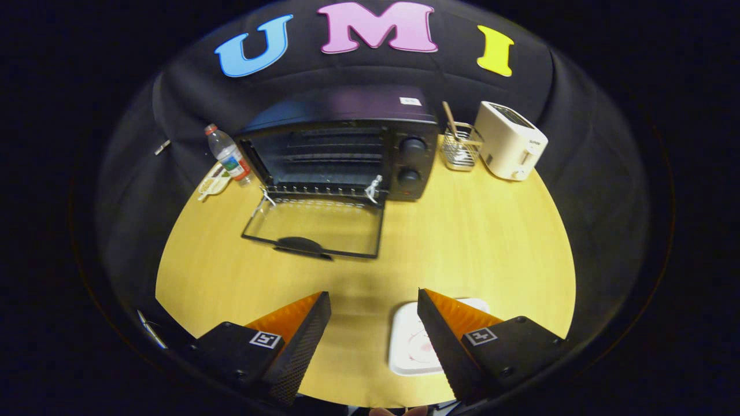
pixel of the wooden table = <479, 242>
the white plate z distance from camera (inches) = 7.7
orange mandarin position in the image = not found
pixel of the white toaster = <511, 140>
